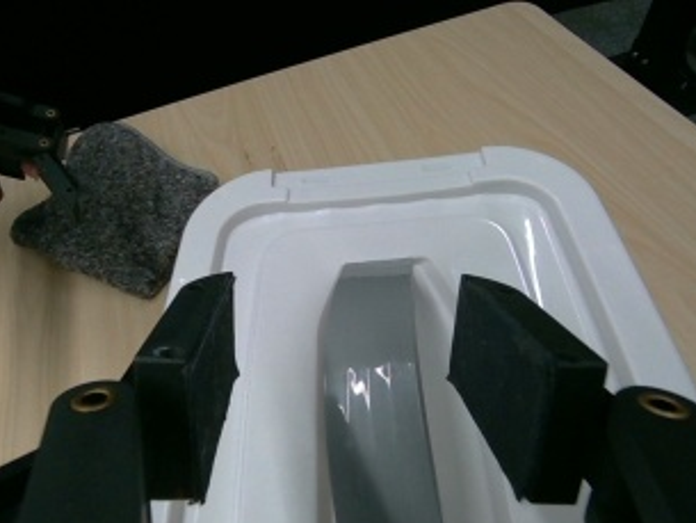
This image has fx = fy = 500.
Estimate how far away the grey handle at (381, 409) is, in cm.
13.1
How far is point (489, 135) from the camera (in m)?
0.41
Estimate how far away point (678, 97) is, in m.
1.39
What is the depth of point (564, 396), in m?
0.07
